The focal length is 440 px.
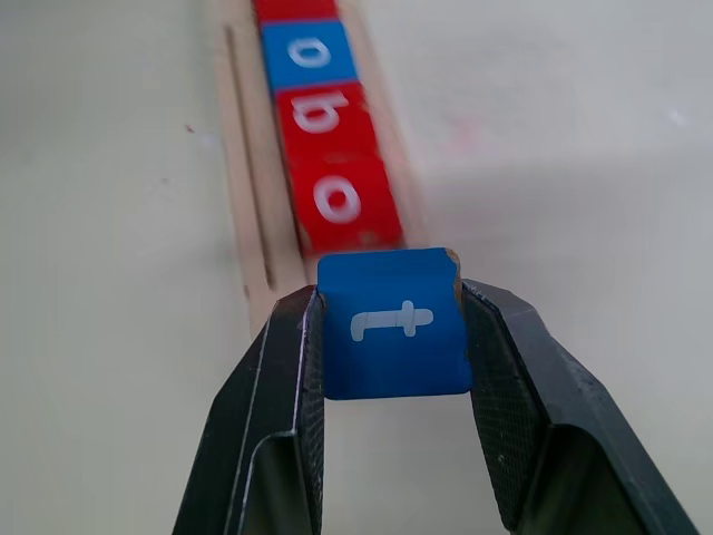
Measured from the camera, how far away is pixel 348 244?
0.432 feet

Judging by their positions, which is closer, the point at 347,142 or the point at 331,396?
the point at 331,396

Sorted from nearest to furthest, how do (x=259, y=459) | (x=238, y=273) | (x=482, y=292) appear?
(x=259, y=459)
(x=482, y=292)
(x=238, y=273)

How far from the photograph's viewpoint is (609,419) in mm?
58

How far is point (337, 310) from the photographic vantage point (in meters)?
0.09

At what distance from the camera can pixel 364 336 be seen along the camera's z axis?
0.09 m

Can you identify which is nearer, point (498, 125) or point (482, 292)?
point (482, 292)

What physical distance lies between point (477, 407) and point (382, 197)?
7.2cm

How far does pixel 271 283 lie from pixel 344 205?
0.03m

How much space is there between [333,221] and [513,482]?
0.09 meters

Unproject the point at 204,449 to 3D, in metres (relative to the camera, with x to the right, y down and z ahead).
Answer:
(-0.020, 0.024, 0.058)

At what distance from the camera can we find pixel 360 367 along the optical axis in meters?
0.09

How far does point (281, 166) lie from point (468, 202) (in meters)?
0.06

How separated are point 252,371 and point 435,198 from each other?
0.10 metres

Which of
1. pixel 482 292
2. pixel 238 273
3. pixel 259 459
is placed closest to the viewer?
pixel 259 459

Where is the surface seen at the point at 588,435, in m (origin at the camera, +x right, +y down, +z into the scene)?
(0.031, 0.022, 0.057)

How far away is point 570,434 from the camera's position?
0.06m

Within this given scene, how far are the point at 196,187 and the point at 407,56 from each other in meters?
0.09

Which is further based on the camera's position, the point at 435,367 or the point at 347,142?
the point at 347,142

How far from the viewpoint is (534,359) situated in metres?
0.07

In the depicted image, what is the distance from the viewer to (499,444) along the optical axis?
72 millimetres

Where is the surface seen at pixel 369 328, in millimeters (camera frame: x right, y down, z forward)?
(4, 13, 94)

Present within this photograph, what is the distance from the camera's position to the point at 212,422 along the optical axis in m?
0.06
